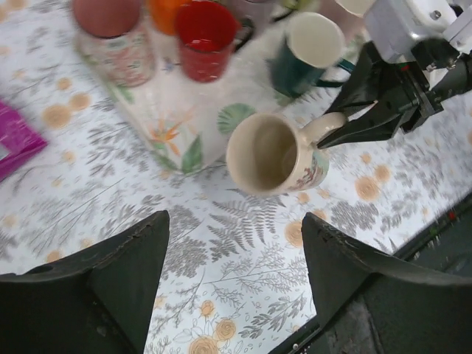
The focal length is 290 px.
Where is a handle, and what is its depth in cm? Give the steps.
Pixel: (317, 129)
Edges: (304, 139), (341, 113)
Size in the image = sqrt((341 - 304)**2 + (139 - 113)**2) = 45 px
Physical size ~ 4.5 cm
Distance from the camera = focal length * physical size / size in the image = 290 * 4.5 / 45 = 29.0 cm
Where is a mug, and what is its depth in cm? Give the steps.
Pixel: (274, 158)
Edges: (226, 155), (324, 153)
Size in the image = sqrt((324 - 226)**2 + (155 - 153)**2) = 98 px
Physical size ~ 12.5 cm
Distance from the camera = focal length * physical size / size in the image = 290 * 12.5 / 98 = 37.0 cm
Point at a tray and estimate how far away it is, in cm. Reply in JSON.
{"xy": [184, 118], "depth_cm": 45.7}
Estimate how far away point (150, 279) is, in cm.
11.8
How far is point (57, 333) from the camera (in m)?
0.061
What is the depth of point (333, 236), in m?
0.105
